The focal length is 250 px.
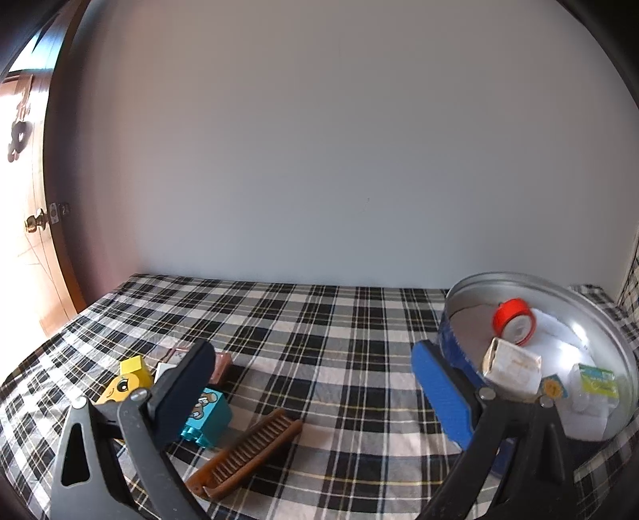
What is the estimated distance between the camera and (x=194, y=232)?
412mm

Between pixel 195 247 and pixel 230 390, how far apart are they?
0.307m

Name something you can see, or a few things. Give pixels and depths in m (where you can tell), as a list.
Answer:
- brownish box (222, 366): 0.212 m
- cream box (512, 367): 0.102 m
- brown comb (248, 452): 0.134 m
- yellow block (127, 379): 0.163 m
- round metal tin (623, 352)
- red tape roll (514, 321)

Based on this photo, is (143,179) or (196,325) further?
(143,179)

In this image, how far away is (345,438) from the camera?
0.513 feet

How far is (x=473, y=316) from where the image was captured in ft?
0.843

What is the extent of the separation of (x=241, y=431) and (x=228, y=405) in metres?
0.025

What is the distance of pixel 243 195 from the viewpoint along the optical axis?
1.210 feet

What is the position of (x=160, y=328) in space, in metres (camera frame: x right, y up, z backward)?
(-0.214, -0.077, -0.291)

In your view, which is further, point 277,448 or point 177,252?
point 177,252

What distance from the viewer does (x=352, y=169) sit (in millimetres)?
323

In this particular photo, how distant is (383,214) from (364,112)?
153 millimetres

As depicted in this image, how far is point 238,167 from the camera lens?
0.352 meters

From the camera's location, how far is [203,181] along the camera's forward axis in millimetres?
371

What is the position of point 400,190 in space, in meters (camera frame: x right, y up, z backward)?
(0.126, 0.119, -0.320)

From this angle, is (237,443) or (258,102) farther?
(258,102)

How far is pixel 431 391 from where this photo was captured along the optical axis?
3.30 inches

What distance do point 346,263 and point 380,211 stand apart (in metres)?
0.096
